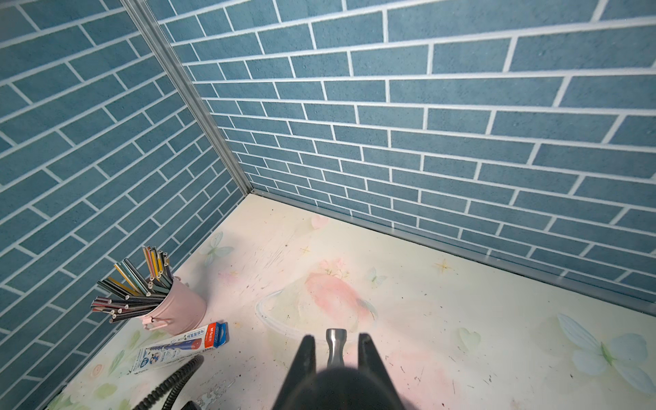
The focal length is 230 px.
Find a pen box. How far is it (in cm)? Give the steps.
Pixel: (158, 355)
Edge pixels: (134, 363), (225, 332)
Span in pixels = √((225 − 134)² + (363 − 332)²) = 96 px
Real span ≈ 20.4 cm
Depth = focal length × real span ÷ span in pixels = 230 × 20.4 ÷ 96 = 48.9 cm
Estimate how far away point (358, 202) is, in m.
0.618
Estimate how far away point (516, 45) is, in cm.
27.0
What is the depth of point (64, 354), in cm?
53.5
